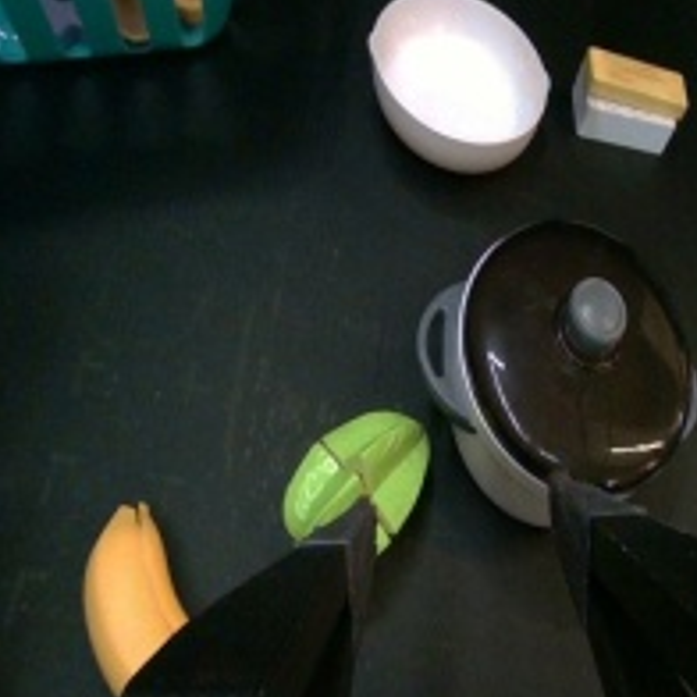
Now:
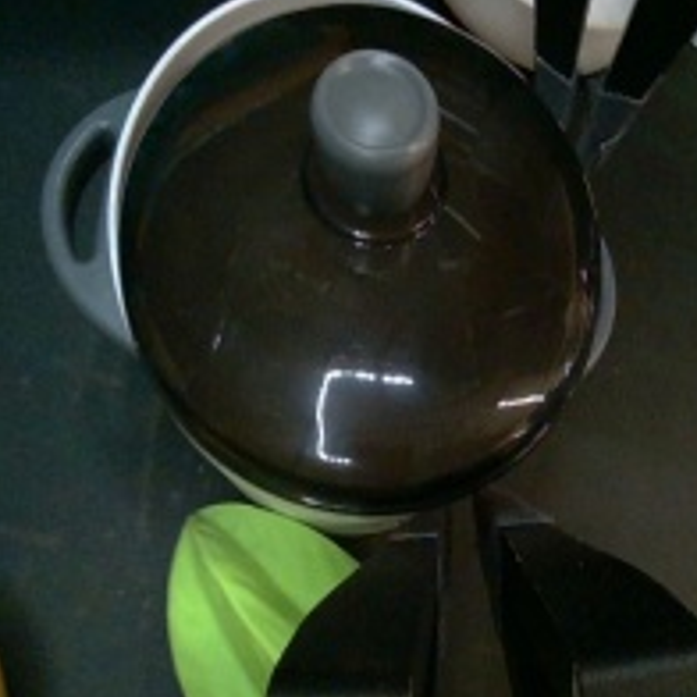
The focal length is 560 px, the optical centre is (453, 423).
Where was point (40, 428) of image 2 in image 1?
[170, 422]
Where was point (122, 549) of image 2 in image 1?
[220, 486]
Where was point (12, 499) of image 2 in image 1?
[158, 462]
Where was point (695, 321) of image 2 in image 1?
hidden
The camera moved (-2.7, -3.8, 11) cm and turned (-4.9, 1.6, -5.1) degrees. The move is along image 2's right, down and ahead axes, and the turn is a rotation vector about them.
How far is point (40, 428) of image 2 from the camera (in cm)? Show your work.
In image 1: (170, 422)
Lens distortion: small
Without the rotation = (170, 422) rotated by (4.9, -1.6, 5.1) degrees = (152, 347)
Parallax in x = 152 - 40 = 112 px
Pixels from centre = 152 - 453 = -301 px
Depth = (focal length × move right - pixels from centre × move ahead) / parallax = (560 × (-2.7) - (-301) × 11) / 112 = (-1512 - (-3311)) / 112 = 1799 / 112 = 16.1 cm
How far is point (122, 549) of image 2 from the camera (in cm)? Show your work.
In image 1: (220, 486)
Lens distortion: small, but non-square pixels can throw off triangulation
Estimated depth ≈ 15.8 cm
